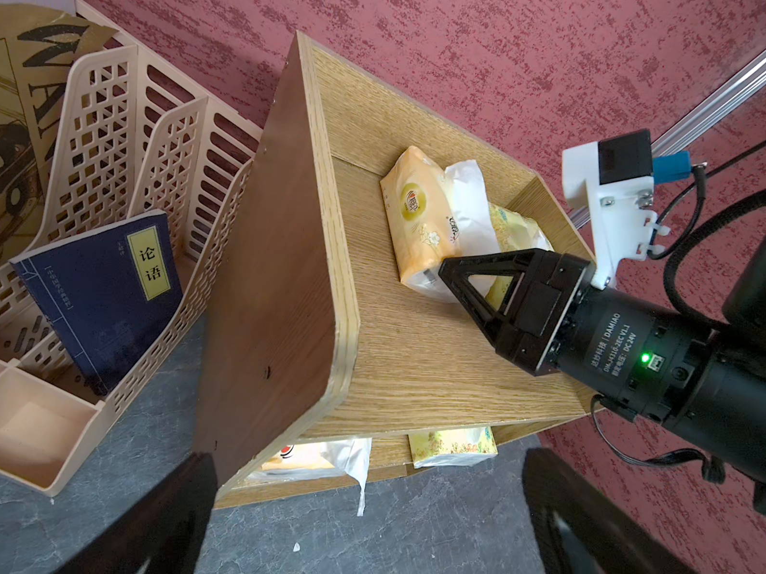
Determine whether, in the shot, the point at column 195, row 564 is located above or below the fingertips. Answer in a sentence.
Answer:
The point at column 195, row 564 appears below the fingertips in the shot.
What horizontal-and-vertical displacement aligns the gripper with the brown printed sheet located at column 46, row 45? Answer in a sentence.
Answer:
The offset is 303 millimeters to the left and 136 millimeters up.
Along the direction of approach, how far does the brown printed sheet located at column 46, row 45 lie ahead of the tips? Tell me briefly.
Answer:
Something like 301 millimeters.
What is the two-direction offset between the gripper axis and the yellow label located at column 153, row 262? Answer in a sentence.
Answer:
In the gripper frame, pointing the fingers straight at the yellow label located at column 153, row 262 calls for a shift of 257 millimeters to the left and 67 millimeters down.
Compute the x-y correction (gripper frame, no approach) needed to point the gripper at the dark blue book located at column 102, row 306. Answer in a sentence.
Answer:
The sideways and vertical offset from the gripper's axis to the dark blue book located at column 102, row 306 is 292 millimeters to the left and 94 millimeters down.
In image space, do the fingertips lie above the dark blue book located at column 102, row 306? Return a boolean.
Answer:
False.
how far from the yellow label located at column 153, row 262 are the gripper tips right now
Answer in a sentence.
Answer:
Distance is 395 millimeters.
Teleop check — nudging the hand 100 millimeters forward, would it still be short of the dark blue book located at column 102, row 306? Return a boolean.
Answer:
true
